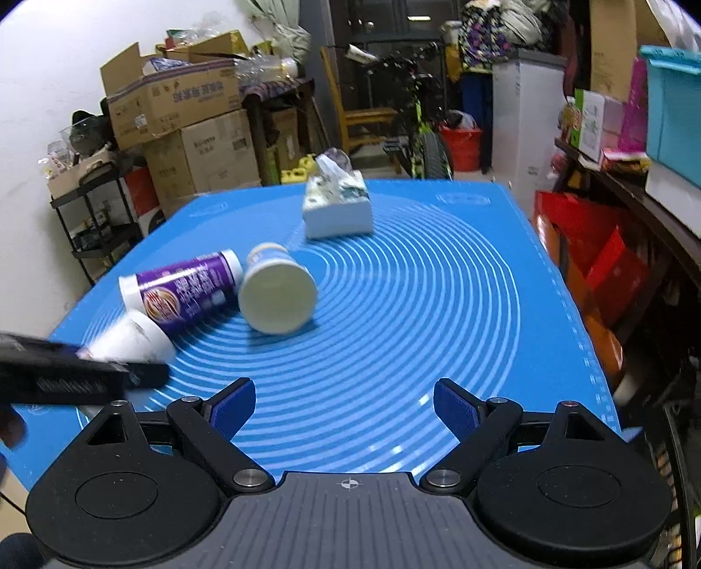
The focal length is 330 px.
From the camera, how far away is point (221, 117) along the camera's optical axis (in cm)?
103.5

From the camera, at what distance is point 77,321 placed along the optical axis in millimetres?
358

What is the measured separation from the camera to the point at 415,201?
0.508 meters

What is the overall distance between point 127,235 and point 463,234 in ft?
4.012

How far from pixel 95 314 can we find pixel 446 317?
462 mm

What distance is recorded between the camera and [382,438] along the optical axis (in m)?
0.207

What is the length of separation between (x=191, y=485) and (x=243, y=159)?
1.408m

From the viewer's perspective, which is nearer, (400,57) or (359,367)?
(359,367)

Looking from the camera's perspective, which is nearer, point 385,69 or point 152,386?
point 152,386

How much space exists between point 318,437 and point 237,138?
1.298 m

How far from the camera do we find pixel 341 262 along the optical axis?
38.6cm

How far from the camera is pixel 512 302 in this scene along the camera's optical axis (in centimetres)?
29.6

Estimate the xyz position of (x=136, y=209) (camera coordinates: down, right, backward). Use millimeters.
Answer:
(-386, -851, -1054)

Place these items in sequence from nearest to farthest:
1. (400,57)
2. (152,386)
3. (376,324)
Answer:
(152,386)
(376,324)
(400,57)

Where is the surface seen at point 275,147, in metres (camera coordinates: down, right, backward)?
(-0.811, -0.382, -1.493)

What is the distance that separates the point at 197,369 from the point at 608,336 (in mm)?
760

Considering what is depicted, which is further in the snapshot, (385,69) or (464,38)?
(464,38)

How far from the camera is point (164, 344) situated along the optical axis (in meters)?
0.192

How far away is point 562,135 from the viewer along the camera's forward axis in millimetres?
908

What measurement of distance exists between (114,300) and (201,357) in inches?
9.22

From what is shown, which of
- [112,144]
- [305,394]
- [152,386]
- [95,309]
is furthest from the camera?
[112,144]

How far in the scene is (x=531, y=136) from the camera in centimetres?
112.9

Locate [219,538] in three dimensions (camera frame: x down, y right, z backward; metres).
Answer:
(0.036, -0.021, -0.039)
